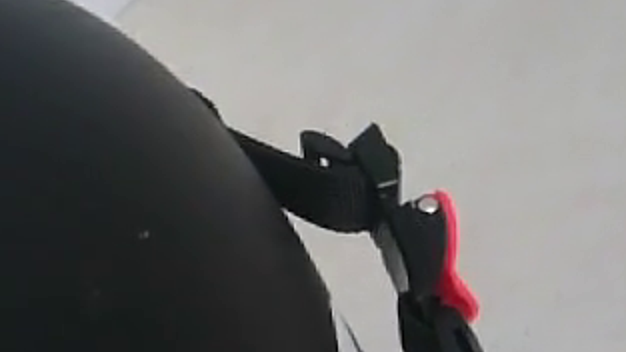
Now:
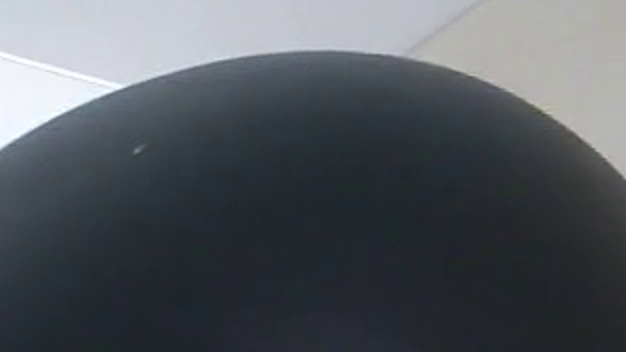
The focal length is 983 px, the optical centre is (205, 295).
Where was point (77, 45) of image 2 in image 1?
out of view
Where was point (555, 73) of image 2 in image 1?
out of view
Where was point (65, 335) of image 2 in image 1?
out of view
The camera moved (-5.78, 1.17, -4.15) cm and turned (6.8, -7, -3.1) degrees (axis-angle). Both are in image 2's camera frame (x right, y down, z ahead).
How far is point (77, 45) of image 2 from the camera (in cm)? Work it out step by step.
Match in image 1: out of view, so can't triangulate
Estimated depth ≈ 83.8 cm
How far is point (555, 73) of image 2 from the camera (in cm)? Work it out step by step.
Match in image 1: out of view, so can't triangulate
Estimated depth ≈ 66.4 cm
